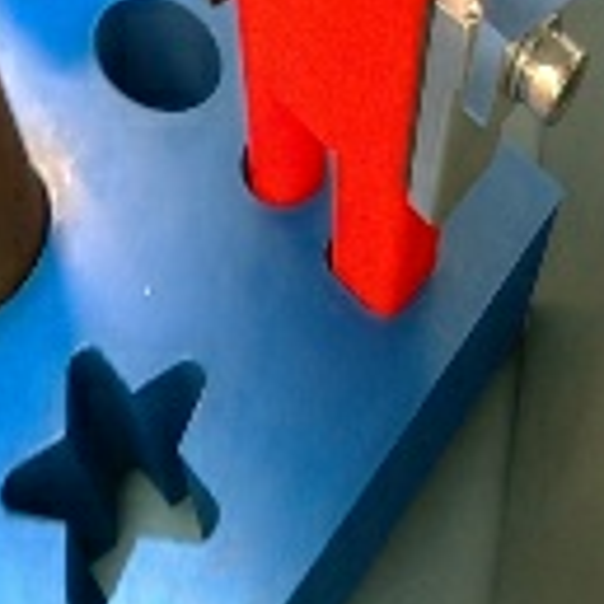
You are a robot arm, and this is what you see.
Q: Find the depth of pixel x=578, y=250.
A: Depth: 211 millimetres.
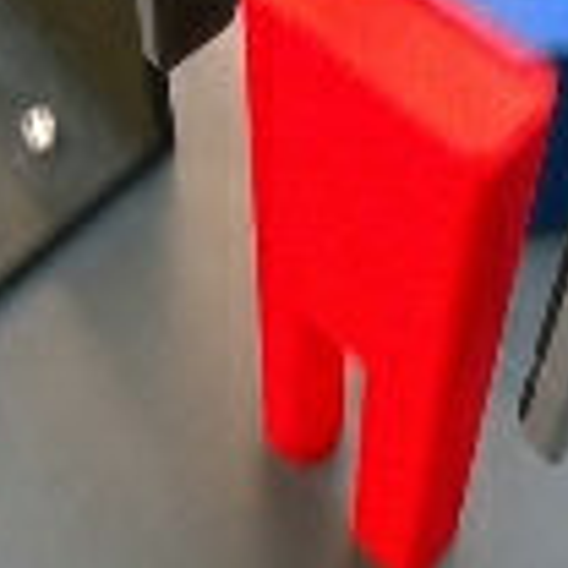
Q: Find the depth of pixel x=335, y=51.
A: Depth: 127 millimetres.
